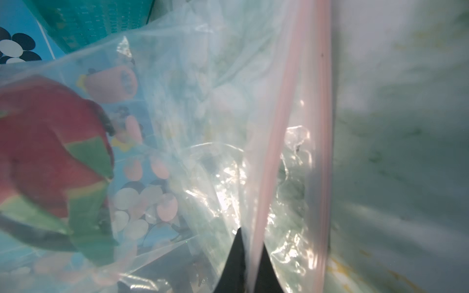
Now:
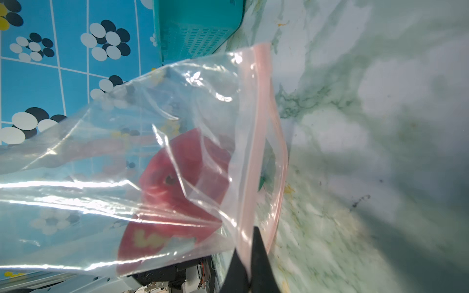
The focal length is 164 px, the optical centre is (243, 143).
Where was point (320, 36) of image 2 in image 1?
out of view
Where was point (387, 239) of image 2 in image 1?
[331, 170]
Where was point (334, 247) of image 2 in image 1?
[291, 196]
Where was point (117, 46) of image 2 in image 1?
[21, 53]
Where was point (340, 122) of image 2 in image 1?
[268, 64]
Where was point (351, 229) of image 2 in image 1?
[301, 172]
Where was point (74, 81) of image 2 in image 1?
out of view
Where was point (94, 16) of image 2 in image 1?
out of view
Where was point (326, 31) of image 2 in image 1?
out of view
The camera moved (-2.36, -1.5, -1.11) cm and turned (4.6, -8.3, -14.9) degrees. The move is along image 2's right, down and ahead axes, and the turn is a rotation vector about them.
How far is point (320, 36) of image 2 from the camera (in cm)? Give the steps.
Same point in image 1: out of view, so can't triangulate
Depth ~ 11.3 cm
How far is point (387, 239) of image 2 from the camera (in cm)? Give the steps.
Same point in image 1: (331, 170)
Lens distortion: small, but non-square pixels can throw off triangulation
Depth ~ 7.9 cm
